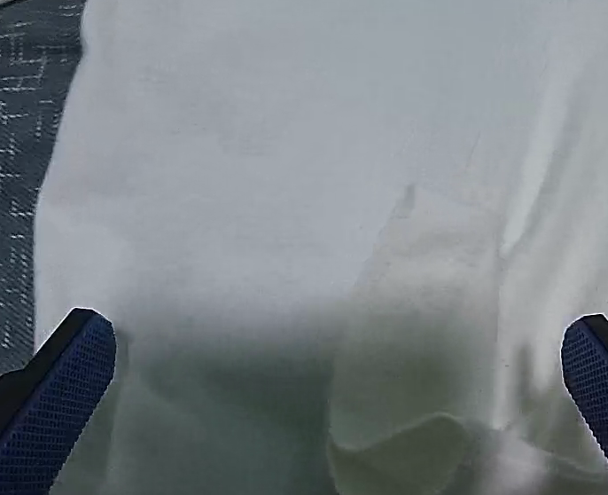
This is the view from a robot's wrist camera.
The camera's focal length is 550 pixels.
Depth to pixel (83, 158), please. about 14 cm
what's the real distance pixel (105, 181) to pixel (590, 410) about 13 cm
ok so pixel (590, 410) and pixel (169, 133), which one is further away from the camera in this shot pixel (169, 133)
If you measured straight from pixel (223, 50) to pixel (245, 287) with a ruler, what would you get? about 7 cm
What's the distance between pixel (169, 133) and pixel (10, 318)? about 7 cm
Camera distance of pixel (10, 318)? about 13 cm
